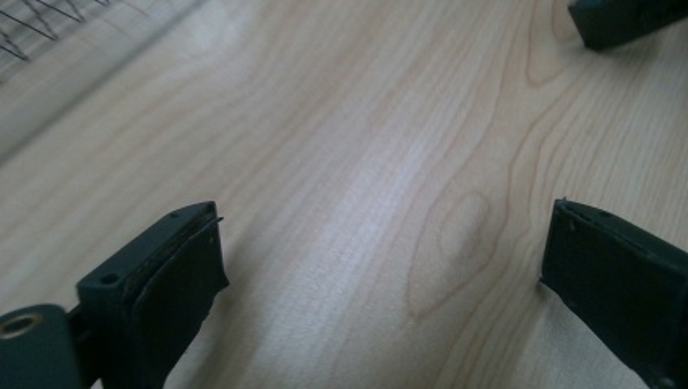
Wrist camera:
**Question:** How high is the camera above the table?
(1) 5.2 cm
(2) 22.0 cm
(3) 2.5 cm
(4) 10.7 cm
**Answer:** 4

